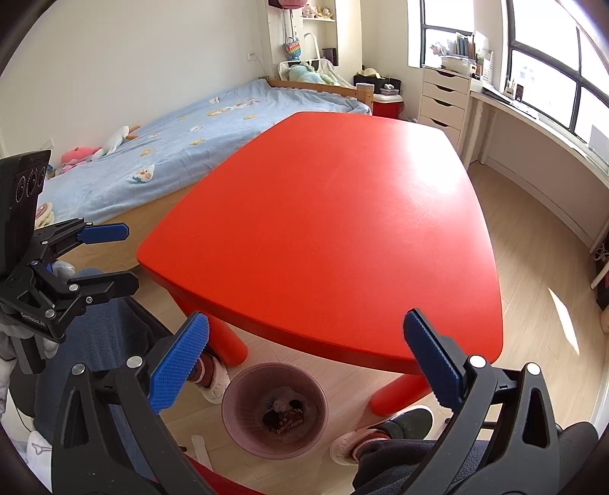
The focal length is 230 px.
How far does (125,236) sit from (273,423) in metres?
0.555

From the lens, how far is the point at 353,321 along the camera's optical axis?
21.4 cm

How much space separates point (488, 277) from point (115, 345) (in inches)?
19.93

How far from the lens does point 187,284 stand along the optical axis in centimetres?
25.7

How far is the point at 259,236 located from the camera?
30.6cm

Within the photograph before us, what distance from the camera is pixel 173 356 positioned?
0.244 ft

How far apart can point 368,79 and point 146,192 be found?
2.058 meters

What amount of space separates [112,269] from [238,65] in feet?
5.556

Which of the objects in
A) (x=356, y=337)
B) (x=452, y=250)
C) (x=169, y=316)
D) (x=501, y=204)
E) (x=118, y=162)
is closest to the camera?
(x=356, y=337)

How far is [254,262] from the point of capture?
275mm

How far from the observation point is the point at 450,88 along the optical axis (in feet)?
3.142

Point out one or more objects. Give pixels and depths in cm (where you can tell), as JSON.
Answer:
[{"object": "trash", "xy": [284, 413], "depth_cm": 49.8}, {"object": "bed", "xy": [171, 141], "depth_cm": 88.3}, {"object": "wooden floor", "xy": [533, 305]}]

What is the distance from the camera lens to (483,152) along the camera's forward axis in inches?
53.76

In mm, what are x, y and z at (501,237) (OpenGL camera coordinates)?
(1010, 51, -881)

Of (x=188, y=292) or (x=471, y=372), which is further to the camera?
(x=188, y=292)

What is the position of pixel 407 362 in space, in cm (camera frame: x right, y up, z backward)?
(9.6, -10.7, -18.4)

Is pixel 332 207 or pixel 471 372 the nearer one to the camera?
pixel 471 372

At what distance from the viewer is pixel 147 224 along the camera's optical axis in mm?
669
